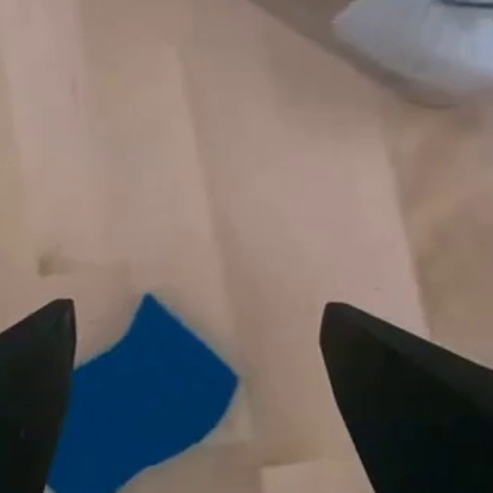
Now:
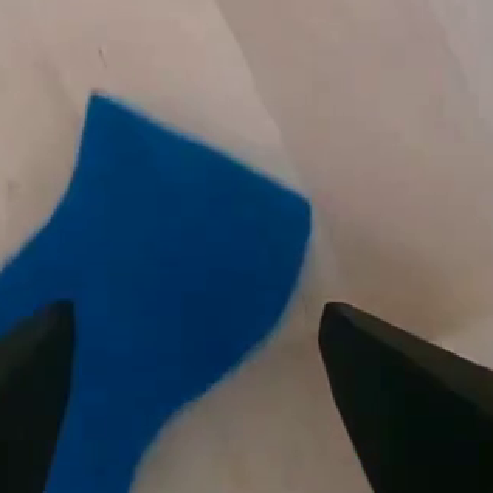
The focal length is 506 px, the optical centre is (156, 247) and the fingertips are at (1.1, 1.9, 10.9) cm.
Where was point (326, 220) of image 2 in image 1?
[247, 389]
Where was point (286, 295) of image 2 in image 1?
[216, 422]
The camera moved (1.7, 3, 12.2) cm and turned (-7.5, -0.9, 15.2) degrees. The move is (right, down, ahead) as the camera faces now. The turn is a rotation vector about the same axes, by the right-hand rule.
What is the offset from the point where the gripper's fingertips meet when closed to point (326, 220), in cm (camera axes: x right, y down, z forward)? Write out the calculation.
In image 1: (247, 389)
Lens distortion: small
Without the rotation = (247, 389) rotated by (7.5, 0.9, -15.2) degrees = (278, 292)
Shift in y = 292 - 220 = 72 px
Pixels from centre = 292 - 247 = 45 px
Depth = (focal length × move down - pixels from centre × move ahead) / shift = (506 × 3 - 45 × 12.2) / 72 = (1518 - 549) / 72 = 969 / 72 = 13.5 cm
Right of the camera = (x - centre x) × depth / focal length = (326 - 156) × 13.5 / 506 = 4.5 cm
Down from the camera = (y - centre y) × depth / focal length = (220 - 247) × 13.5 / 506 = -0.7 cm
From the fingertips = (right, down, depth) - fingertips = (4.5, -0.7, 13.5) - (1.1, 1.9, 10.9) = (3.4, -2.6, 2.6) cm
Between the fingers? no
